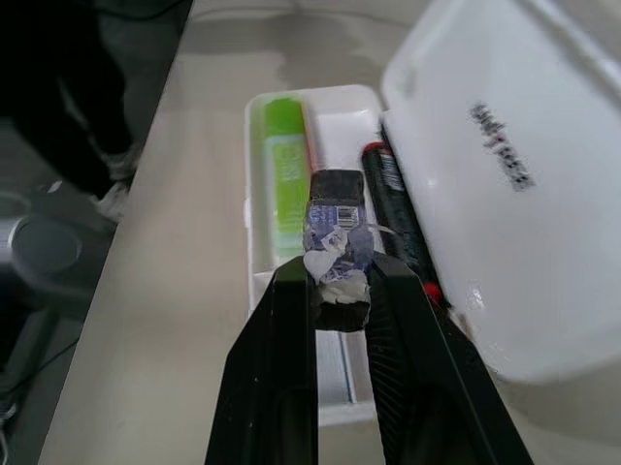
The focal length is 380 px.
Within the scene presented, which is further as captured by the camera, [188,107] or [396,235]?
[188,107]

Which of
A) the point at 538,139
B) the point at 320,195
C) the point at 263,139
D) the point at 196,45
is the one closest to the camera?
the point at 320,195

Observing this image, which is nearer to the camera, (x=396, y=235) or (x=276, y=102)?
(x=396, y=235)

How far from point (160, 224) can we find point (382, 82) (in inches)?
6.04

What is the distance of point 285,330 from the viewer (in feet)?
0.217

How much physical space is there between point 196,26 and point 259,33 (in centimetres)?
5.7

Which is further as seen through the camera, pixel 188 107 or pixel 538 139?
pixel 188 107

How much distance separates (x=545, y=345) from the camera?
126 millimetres

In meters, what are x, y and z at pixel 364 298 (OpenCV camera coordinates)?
(0.013, 0.014, 0.083)

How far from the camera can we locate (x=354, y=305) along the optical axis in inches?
3.28

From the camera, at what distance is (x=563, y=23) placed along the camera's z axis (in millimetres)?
139

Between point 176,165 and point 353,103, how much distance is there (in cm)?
11.7

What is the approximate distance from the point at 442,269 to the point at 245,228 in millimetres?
101

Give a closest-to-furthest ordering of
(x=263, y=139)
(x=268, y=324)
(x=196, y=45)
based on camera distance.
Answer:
1. (x=268, y=324)
2. (x=263, y=139)
3. (x=196, y=45)

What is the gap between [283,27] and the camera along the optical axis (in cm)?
31.1

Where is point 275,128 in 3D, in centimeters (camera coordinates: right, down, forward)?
(-1.8, -6.0, 22.2)

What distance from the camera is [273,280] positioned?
0.079 metres

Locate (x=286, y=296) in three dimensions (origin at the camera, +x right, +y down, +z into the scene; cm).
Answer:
(-0.4, 1.2, 7.4)

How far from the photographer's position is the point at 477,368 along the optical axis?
0.200 feet

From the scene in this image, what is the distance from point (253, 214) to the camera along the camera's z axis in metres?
0.195

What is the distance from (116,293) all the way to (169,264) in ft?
0.093

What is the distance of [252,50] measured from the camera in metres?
0.296

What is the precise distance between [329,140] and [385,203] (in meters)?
0.066
